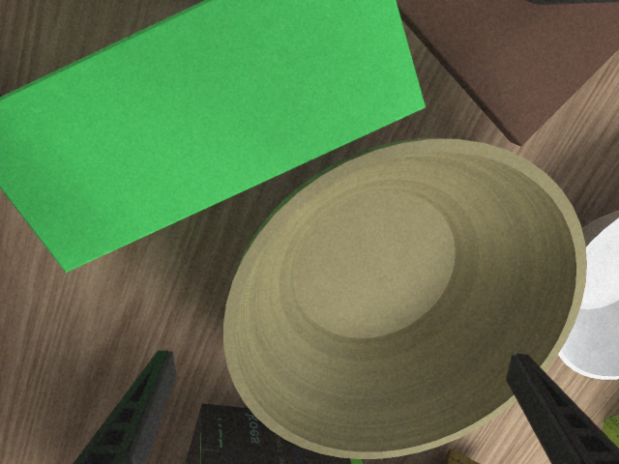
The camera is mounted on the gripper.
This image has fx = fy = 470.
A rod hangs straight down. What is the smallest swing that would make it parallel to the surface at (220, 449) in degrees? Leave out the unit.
0
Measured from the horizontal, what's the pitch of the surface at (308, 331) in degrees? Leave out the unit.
42
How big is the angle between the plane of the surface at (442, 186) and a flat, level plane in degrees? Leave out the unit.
46
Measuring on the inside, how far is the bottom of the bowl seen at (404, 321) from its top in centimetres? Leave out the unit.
4.3
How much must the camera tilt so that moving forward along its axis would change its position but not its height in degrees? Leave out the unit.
63
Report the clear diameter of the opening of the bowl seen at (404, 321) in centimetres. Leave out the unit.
13.4
